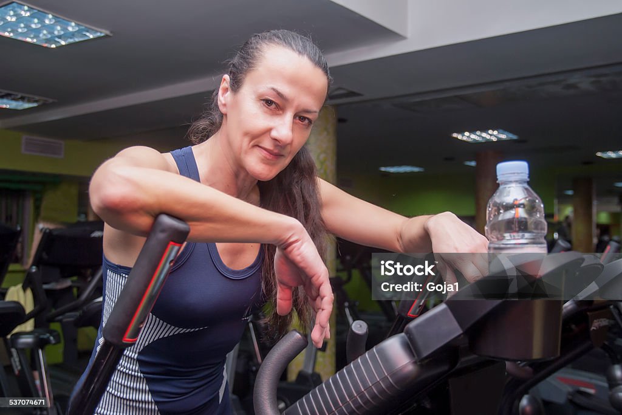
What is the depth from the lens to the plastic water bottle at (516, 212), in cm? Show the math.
Edges: (516, 160), (516, 253)
Real size across the line of sight: about 15.5 cm
Apparent size = 253 - 160 = 93 px
Focal length: about 540 px
Distance = focal length * real size / apparent size = 540 * 15.5 / 93 = 90.0 cm
